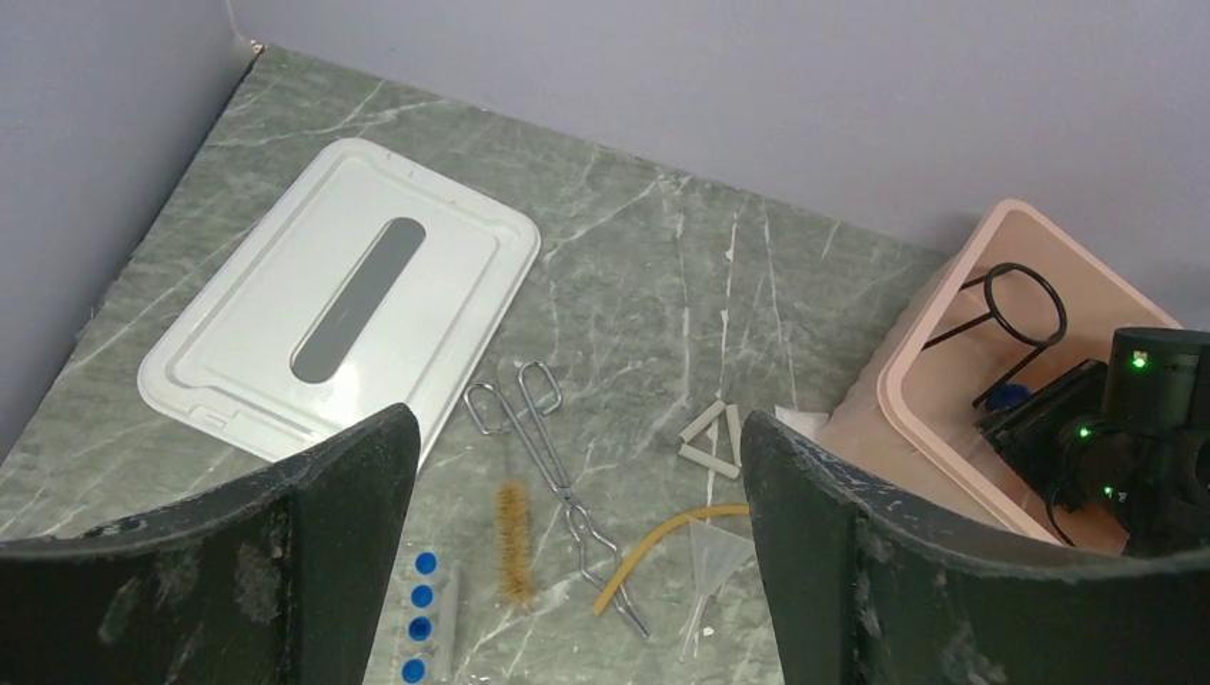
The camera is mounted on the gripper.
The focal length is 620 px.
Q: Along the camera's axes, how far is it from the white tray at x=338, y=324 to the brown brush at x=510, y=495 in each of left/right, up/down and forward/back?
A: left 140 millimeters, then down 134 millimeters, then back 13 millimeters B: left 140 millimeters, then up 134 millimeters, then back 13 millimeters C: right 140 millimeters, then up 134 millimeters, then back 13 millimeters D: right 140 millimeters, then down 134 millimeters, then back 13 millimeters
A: D: right 140 millimeters, then down 134 millimeters, then back 13 millimeters
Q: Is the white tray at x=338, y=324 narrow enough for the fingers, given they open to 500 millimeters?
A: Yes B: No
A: A: Yes
